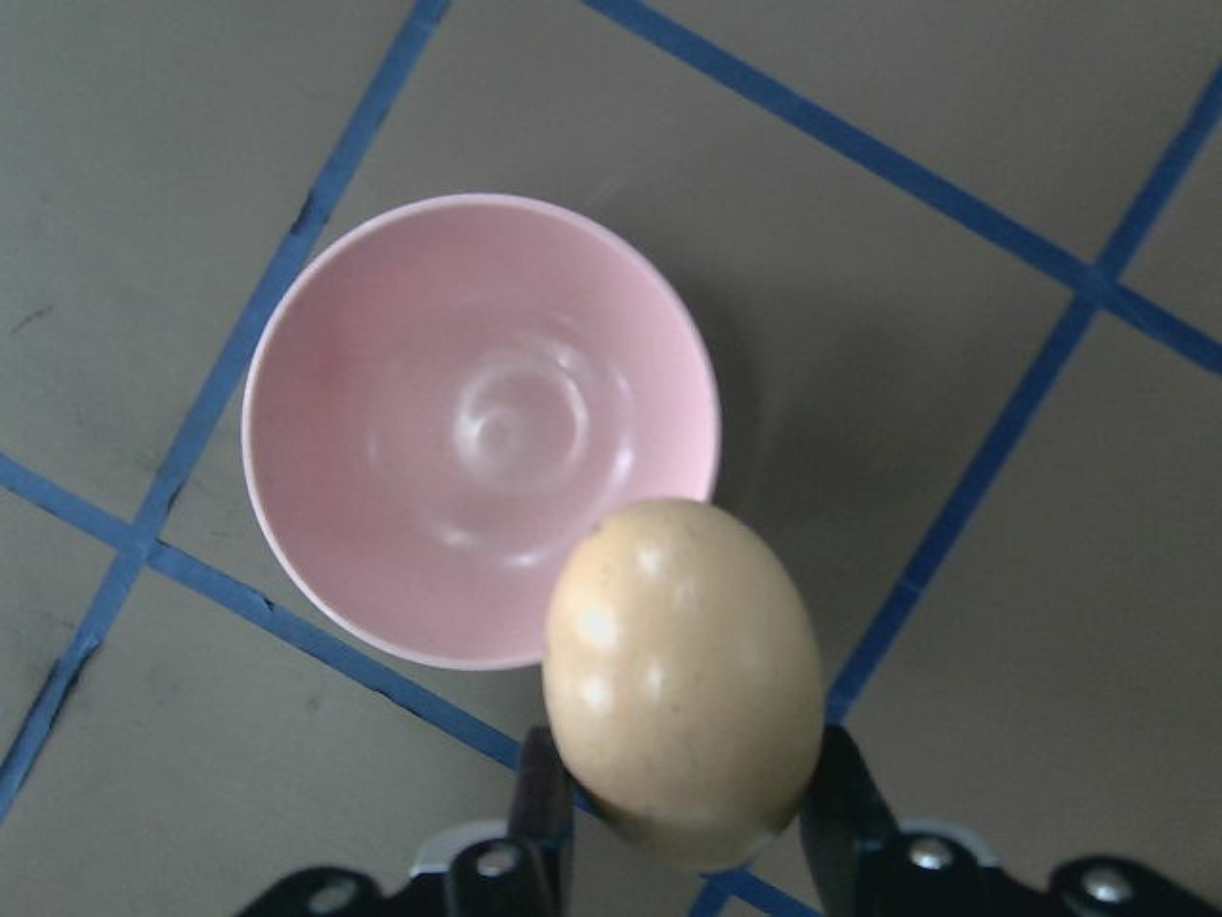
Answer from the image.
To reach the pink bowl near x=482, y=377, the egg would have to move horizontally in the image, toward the left.
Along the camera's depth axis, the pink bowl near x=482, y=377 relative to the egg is farther.
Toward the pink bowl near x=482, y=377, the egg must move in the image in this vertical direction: up.
